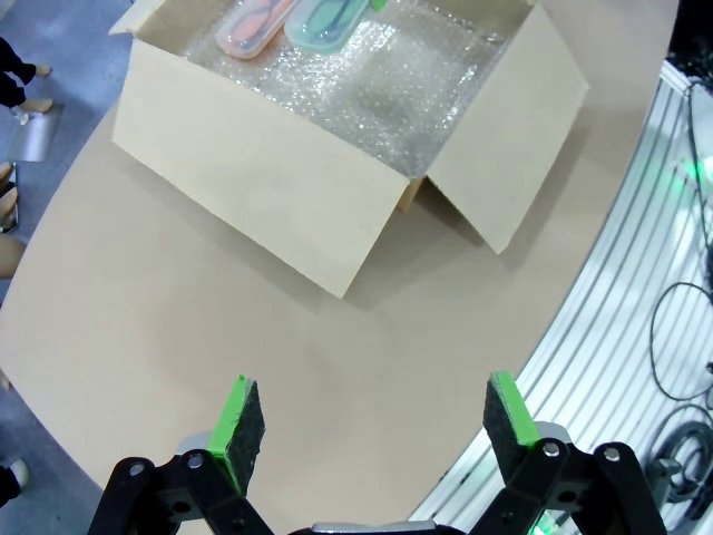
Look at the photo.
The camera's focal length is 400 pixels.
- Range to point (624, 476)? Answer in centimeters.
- approximately 7.9 centimeters
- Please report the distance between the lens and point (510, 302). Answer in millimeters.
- approximately 400 millimeters
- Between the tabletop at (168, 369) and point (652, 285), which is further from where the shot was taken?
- point (652, 285)
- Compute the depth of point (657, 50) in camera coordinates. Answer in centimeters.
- approximately 42.2 centimeters
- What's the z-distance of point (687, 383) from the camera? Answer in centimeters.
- approximately 51.5 centimeters
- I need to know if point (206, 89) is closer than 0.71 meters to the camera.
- yes
